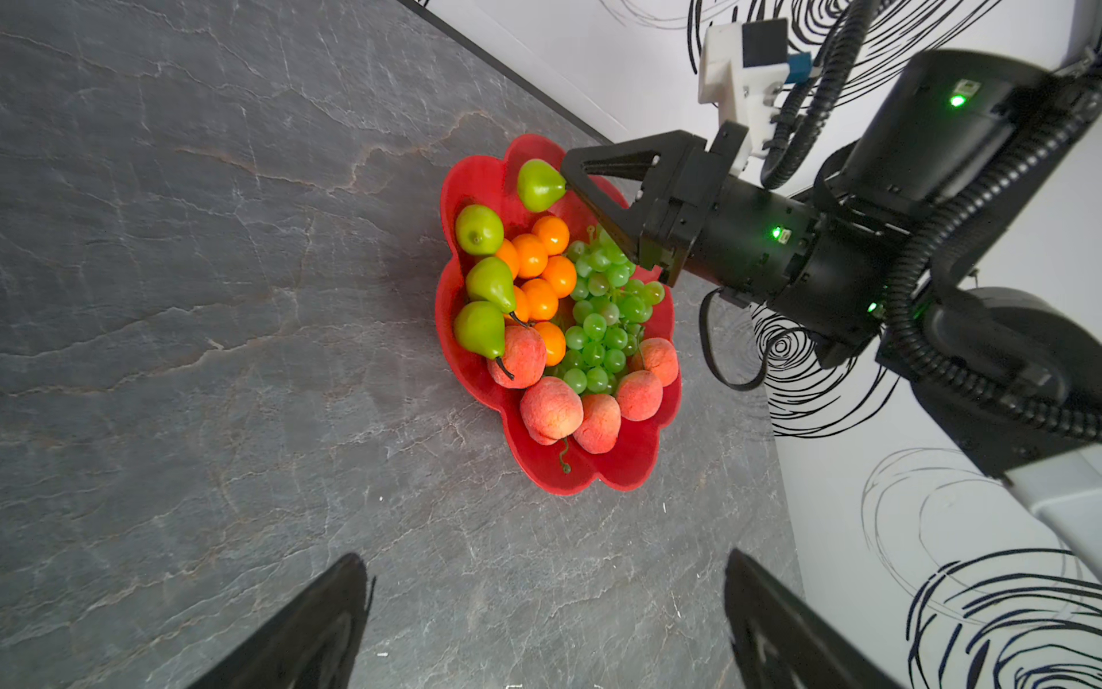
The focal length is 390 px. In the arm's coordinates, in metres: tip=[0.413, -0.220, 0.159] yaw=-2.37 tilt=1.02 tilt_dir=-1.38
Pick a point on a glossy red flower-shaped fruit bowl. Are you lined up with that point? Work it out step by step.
Glossy red flower-shaped fruit bowl: pixel (480, 180)
Where the gripper would land if lowered vertically: (350, 529)
Error right in the picture ≈ 0.037 m
Error up in the picture ≈ 0.199 m
Picture right, in the arm's axes = (cos(yaw), sin(yaw)) = (cos(-2.37), sin(-2.37)) = (-0.717, -0.697)
Picture up, in the arm's axes = (-sin(yaw), cos(yaw)) = (0.697, -0.717)
Move = error right × picture right + error up × picture up = 0.037 × (-0.717, -0.697) + 0.199 × (0.697, -0.717) = (0.112, -0.168) m
Target = tip + move = (0.413, -0.220) + (0.112, -0.168) = (0.525, -0.388) m
Distance to move = √(0.112² + (-0.168)²) = 0.202 m
Lined up (within 0.02 m)? 0.202 ≥ 0.02, so no
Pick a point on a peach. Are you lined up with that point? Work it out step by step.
Peach: pixel (598, 432)
Where the gripper would land if lowered vertically: (350, 529)
Error right in the picture ≈ 0.148 m
Error up in the picture ≈ 0.055 m
Picture right, in the arm's axes = (cos(yaw), sin(yaw)) = (cos(-2.37), sin(-2.37)) = (-0.717, -0.697)
Picture up, in the arm's axes = (-sin(yaw), cos(yaw)) = (0.697, -0.717)
Move = error right × picture right + error up × picture up = 0.148 × (-0.717, -0.697) + 0.055 × (0.697, -0.717) = (-0.068, -0.143) m
Target = tip + move = (0.413, -0.220) + (-0.068, -0.143) = (0.345, -0.363) m
Distance to move = √((-0.068)² + (-0.143)²) = 0.158 m
Lined up (within 0.02 m)? 0.158 ≥ 0.02, so no
